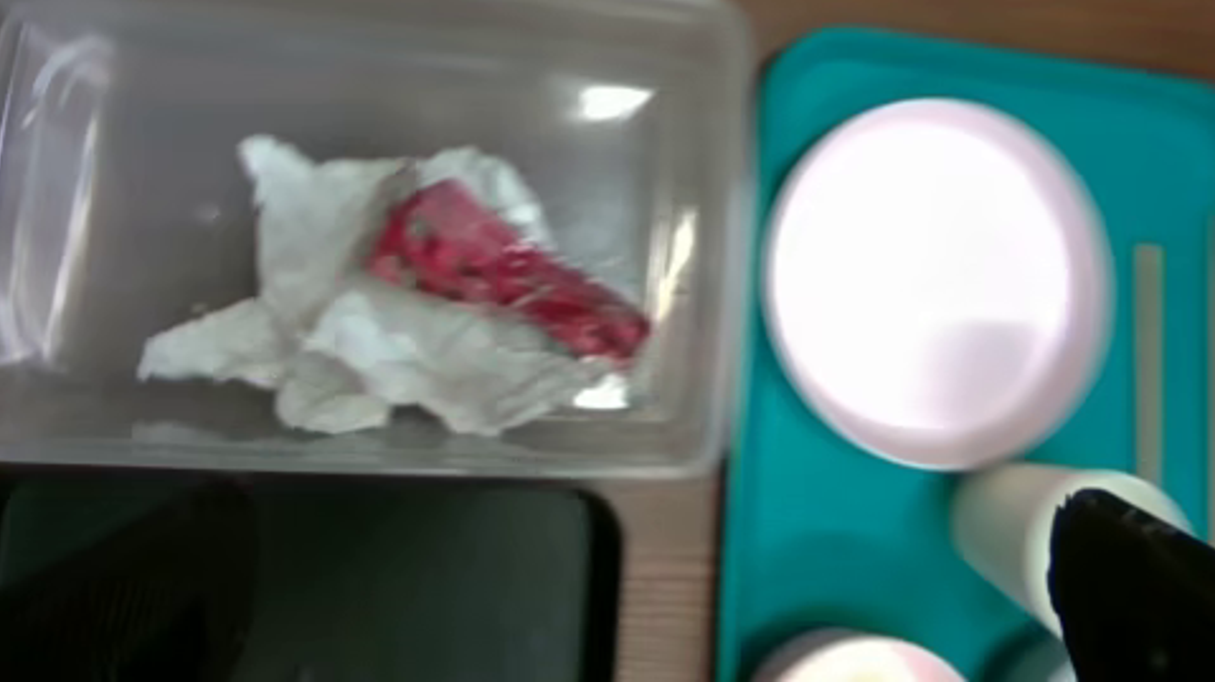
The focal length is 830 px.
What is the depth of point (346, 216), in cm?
35.0
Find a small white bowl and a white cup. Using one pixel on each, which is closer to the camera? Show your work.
Small white bowl: at (939, 249), depth ≈ 43.6 cm
White cup: at (1010, 495), depth ≈ 37.8 cm
Compare the depths: 37.8 < 43.6
Answer: white cup
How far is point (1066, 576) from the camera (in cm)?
9.3
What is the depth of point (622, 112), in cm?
41.0
